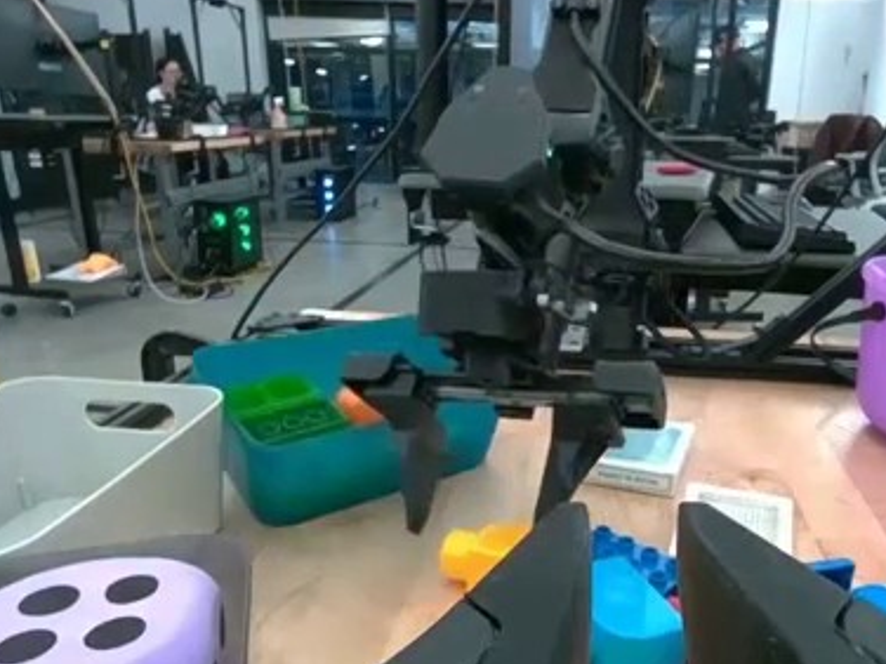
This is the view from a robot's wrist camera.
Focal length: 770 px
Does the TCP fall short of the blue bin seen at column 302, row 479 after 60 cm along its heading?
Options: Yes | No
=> No
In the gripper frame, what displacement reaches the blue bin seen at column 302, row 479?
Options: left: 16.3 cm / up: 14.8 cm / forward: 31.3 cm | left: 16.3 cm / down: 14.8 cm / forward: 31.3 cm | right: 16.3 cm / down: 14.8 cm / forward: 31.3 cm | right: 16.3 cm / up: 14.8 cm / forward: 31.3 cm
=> left: 16.3 cm / down: 14.8 cm / forward: 31.3 cm
